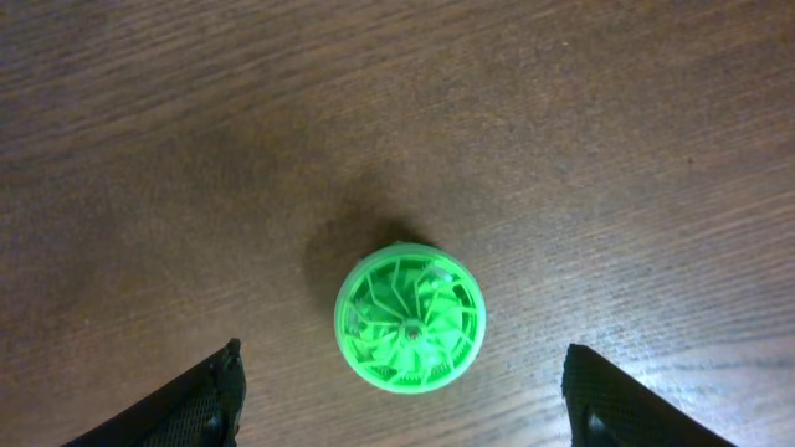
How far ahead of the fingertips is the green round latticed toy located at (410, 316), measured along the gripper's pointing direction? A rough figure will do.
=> Approx. 4 centimeters.
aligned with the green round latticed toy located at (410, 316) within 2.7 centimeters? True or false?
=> True.
